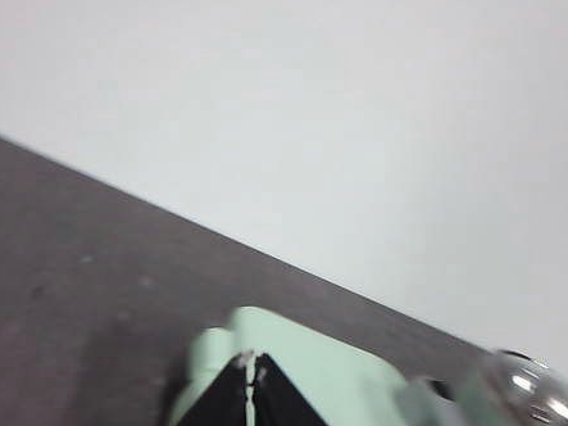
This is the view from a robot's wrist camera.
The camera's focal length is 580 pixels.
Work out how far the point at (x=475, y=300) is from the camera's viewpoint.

Around 89.7 cm

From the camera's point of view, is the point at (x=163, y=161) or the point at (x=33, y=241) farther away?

The point at (x=163, y=161)

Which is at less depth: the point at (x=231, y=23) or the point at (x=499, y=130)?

The point at (x=231, y=23)

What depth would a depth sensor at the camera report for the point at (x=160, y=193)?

Around 75.6 cm

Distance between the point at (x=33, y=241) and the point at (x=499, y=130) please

Around 58.8 cm

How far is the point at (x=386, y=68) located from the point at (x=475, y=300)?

Around 38.8 cm

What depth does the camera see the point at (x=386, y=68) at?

Around 73.1 cm

